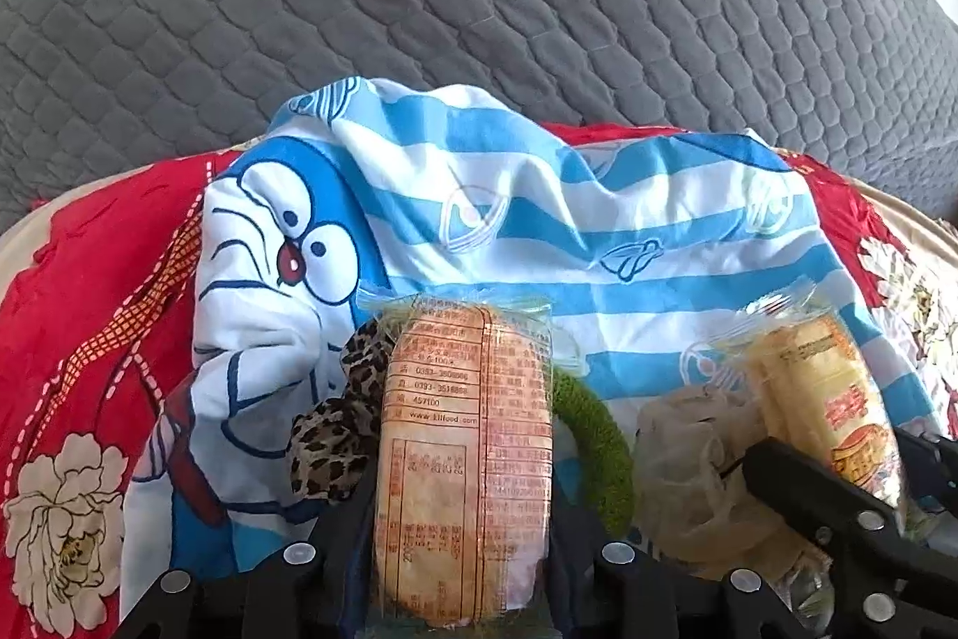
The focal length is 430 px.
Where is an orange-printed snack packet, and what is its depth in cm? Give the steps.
Location: (462, 475)
Opposite edges: (377, 460), (551, 471)
Span in the image = sqrt((551 - 377)^2 + (471 - 460)^2) = 174 px
True span ≈ 3.9 cm
Distance from the camera = focal length * true span / span in the image = 430 * 3.9 / 174 = 9.6 cm
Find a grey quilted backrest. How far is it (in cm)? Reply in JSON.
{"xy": [470, 22], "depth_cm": 31.1}
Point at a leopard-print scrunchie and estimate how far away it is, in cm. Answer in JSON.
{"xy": [338, 426], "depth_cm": 12.4}
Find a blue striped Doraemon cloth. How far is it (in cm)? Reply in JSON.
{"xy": [540, 245], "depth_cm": 19.1}
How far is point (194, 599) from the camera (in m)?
0.059
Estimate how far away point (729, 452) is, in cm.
11.2
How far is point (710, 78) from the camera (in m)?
0.357
